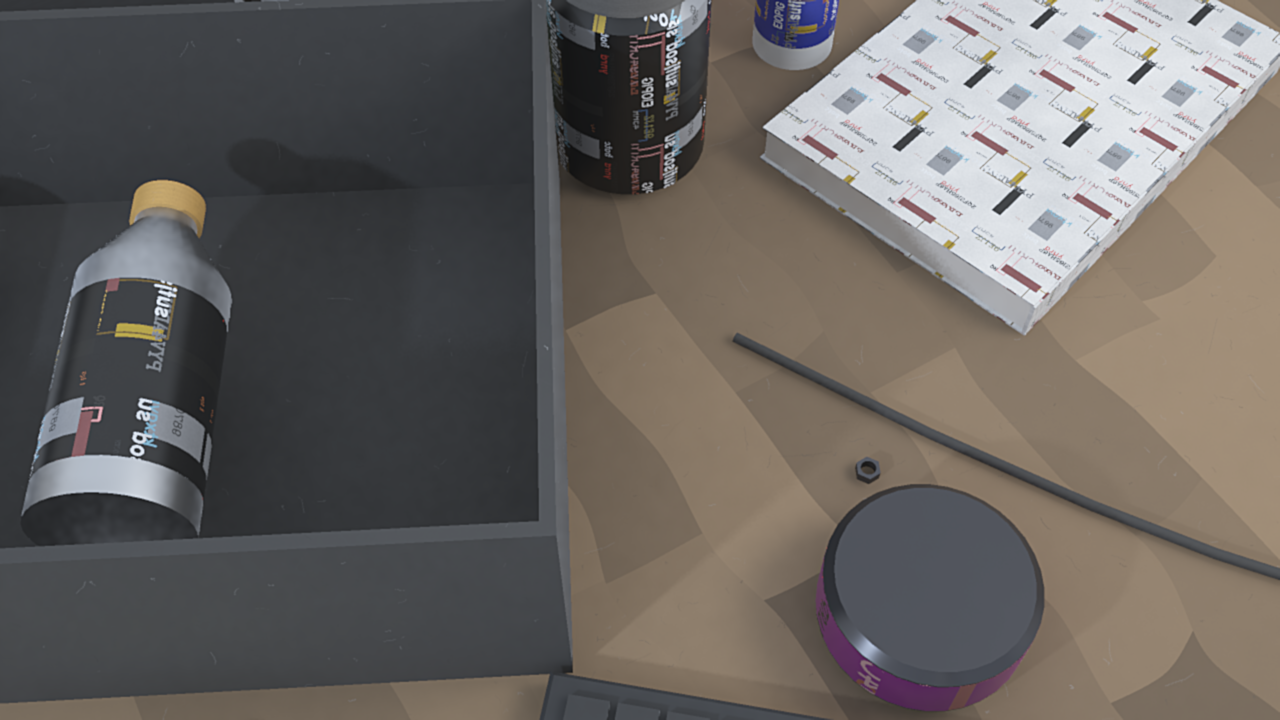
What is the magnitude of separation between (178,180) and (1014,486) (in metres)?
0.418

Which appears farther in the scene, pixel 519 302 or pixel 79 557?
pixel 519 302

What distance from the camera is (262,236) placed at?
2.149 feet

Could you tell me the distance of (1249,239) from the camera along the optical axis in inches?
25.80

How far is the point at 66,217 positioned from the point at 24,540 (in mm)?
177

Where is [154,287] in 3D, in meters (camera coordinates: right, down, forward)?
(-0.191, -0.029, 0.532)

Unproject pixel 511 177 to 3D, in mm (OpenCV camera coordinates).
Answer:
(-64, -90, 669)

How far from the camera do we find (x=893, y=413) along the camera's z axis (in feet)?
1.952

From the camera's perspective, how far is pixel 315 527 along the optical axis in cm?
56.7

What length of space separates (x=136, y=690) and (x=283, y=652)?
0.230ft

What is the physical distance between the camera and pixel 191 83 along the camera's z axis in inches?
23.86

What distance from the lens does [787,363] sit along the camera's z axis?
2.003 feet

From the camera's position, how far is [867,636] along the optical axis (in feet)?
1.657

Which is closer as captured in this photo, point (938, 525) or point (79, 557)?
point (79, 557)

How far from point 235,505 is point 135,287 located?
103mm

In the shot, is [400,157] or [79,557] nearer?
[79,557]

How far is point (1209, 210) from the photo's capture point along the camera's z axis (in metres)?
0.666

